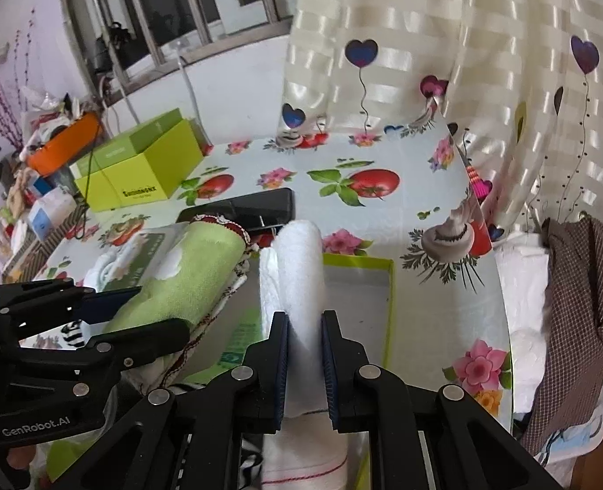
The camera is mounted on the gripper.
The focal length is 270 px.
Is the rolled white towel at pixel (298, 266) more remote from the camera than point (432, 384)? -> No
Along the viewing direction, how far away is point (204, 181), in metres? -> The depth is 0.441 m.
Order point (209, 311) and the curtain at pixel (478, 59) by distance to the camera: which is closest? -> Point (209, 311), I think.
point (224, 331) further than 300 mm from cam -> No
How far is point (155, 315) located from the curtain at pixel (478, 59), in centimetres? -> It comes to 45.2 cm.
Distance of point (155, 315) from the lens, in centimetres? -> Maybe 12.3 cm.
